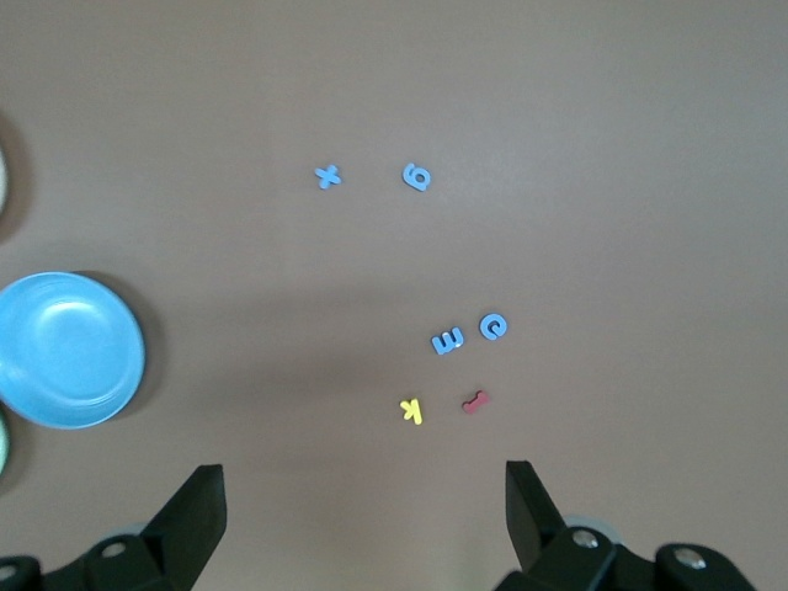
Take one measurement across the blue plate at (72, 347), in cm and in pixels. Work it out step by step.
Physical size ≈ 19.6 cm
Edges: (72, 273), (72, 427)
Size in the image = 427 − 273 = 154 px
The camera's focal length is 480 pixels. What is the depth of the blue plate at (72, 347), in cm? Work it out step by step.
Depth = focal length × physical size ÷ size in the image = 480 × 19.6 ÷ 154 = 61.1 cm
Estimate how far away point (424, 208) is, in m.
0.576
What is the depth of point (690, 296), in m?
0.587
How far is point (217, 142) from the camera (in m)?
0.566
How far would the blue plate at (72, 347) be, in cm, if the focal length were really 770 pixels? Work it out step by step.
Depth = focal length × physical size ÷ size in the image = 770 × 19.6 ÷ 154 = 98.0 cm
